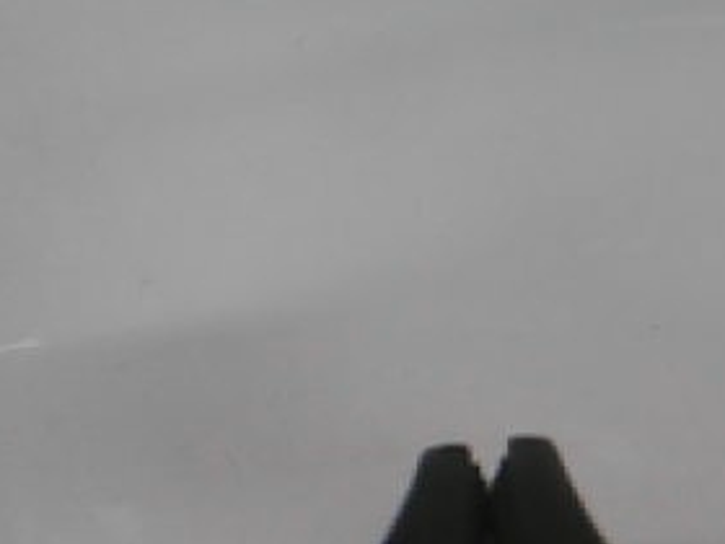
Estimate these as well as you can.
Input: What's the distance from my viewpoint to the spot at x=690, y=281? Give it in centimeters. Return JSON.
Output: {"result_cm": 19.0}
Input: Please verify whether the lens is less than 50 centimeters from the spot at x=423, y=389. Return JSON.
Output: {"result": true}
Input: Depth reading at the spot at x=469, y=418? Give it in centimeters. Return JSON.
Output: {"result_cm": 20.3}
Input: i need the depth for the spot at x=381, y=493
Give it in centimeters. Return JSON.
Output: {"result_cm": 20.8}
Input: Tell me the distance between the camera and the spot at x=630, y=366. Give it in centimeters. Return JSON.
Output: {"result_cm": 19.5}
Input: Are the camera and the spot at x=37, y=314 more than 30 centimeters apart? Return JSON.
Output: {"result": false}
